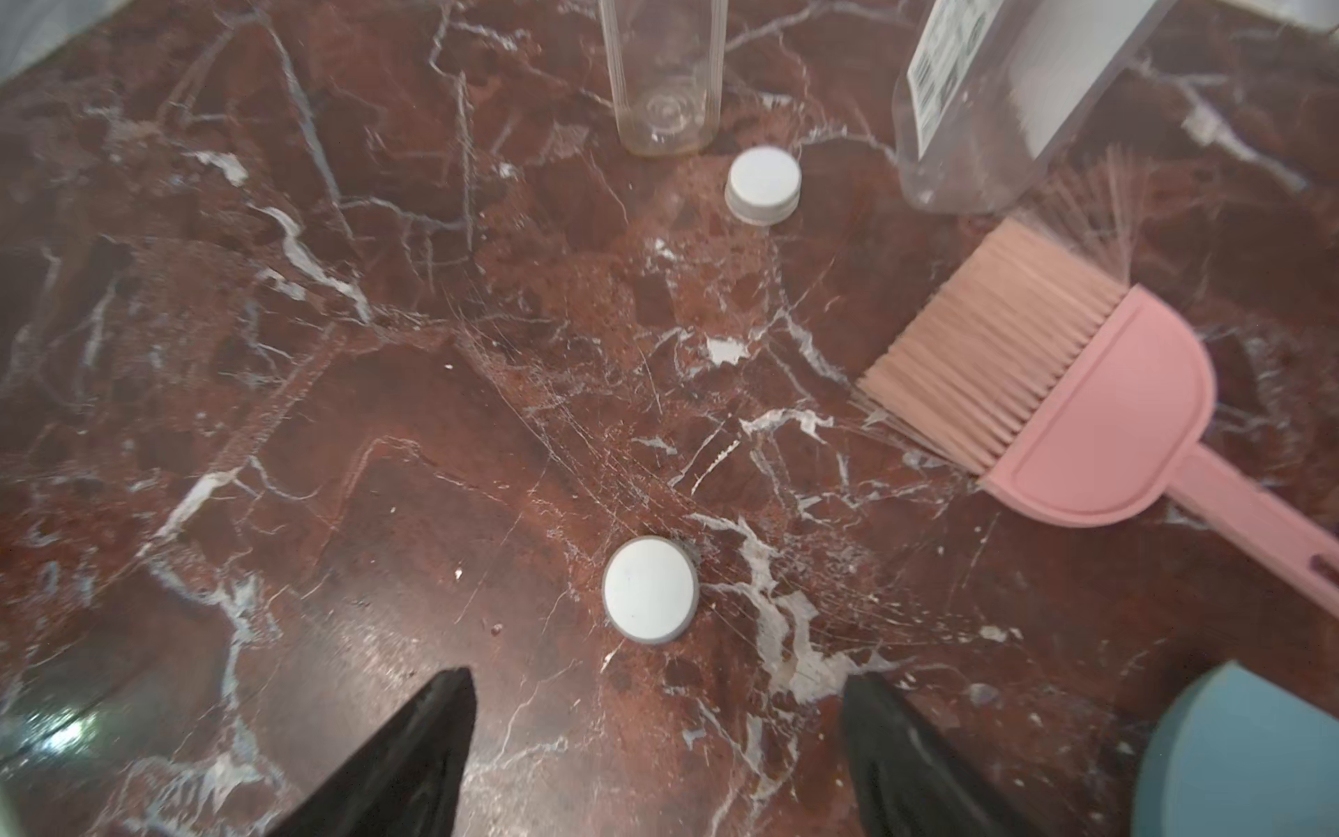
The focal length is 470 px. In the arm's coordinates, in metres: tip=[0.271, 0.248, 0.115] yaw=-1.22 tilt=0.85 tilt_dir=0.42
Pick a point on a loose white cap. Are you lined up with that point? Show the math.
Loose white cap: pixel (650, 589)
Going straight down, the gripper lands at: (678, 659)
Gap right in the image ≈ -0.010 m
Gap up in the image ≈ 0.025 m
Image right, in the arm's axes = (cos(yaw), sin(yaw)) = (cos(-1.22), sin(-1.22)) = (0.344, -0.939)
Image up, in the arm's axes = (-sin(yaw), cos(yaw)) = (0.939, 0.344)
Move = gap right * image right + gap up * image up = -0.010 * (0.344, -0.939) + 0.025 * (0.939, 0.344) = (0.020, 0.018) m
New position = tip + move = (0.271, 0.248) + (0.020, 0.018) = (0.291, 0.266) m
Length of the move = sqrt(0.020^2 + 0.018^2) = 0.027 m
Lined up (within 0.02 m)? 0.027 >= 0.02, so no
